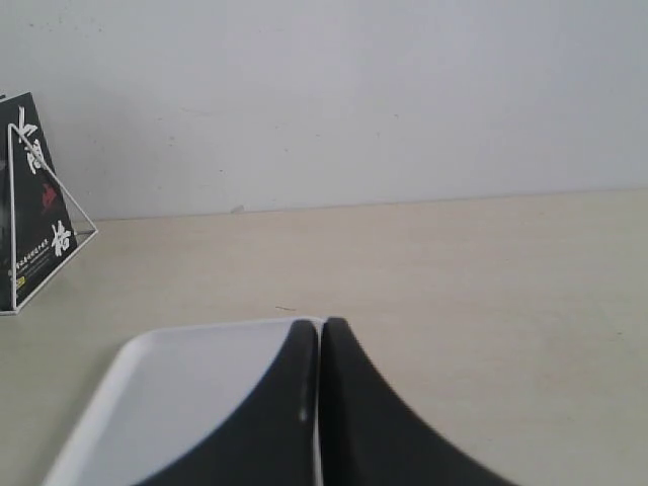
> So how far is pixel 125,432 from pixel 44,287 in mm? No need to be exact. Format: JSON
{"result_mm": 338}
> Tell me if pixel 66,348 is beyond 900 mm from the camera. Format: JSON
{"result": false}
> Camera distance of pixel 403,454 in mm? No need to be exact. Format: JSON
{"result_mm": 66}
